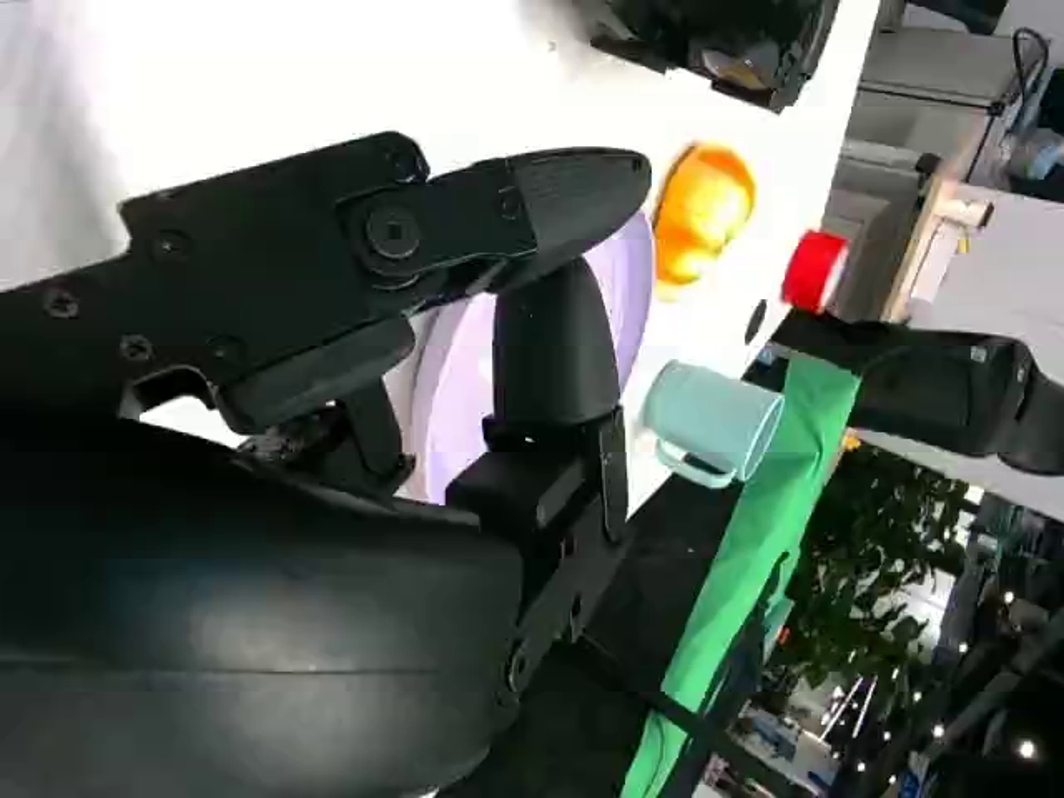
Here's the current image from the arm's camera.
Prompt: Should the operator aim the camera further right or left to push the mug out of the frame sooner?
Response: Left.

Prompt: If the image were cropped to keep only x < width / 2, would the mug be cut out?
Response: Yes.

